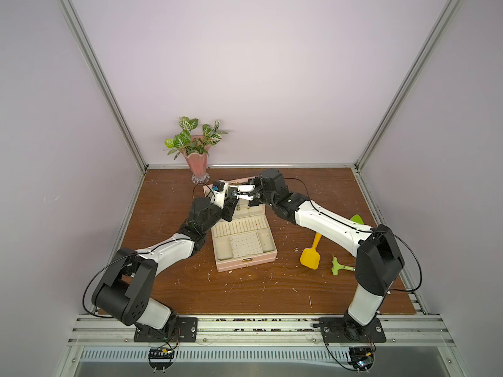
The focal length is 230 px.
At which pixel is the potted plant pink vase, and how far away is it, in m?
(195, 148), 1.034 m
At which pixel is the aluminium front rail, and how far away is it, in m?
(217, 329), 0.769 m
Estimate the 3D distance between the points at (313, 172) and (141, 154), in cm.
92.5
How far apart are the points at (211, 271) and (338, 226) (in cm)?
53.8
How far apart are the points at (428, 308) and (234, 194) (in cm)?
83.3
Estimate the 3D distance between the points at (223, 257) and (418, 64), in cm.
101.1
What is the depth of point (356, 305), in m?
0.613
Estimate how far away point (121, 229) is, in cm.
105.8
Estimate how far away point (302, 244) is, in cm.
94.5
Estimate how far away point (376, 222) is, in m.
1.028
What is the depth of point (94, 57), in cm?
83.4
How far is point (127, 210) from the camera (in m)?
1.125
